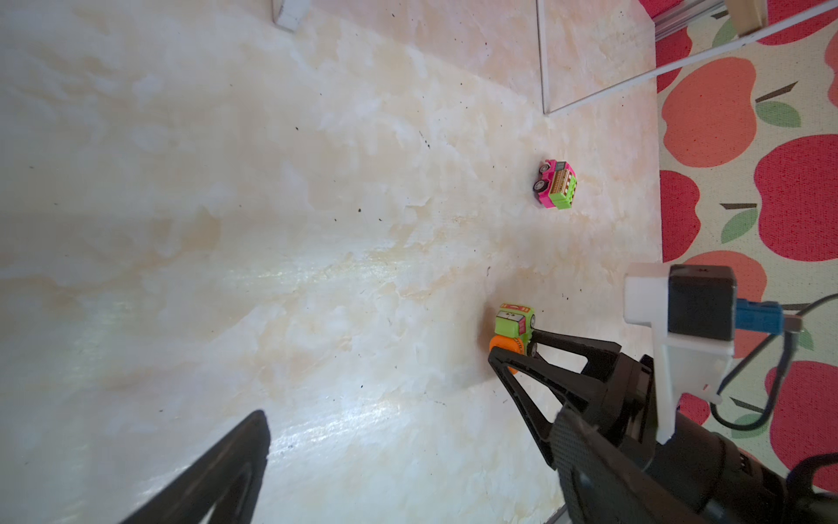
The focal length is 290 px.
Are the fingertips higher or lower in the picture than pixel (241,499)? Higher
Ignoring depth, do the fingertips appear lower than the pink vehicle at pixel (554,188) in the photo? Yes
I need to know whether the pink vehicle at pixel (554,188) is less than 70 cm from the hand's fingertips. Yes
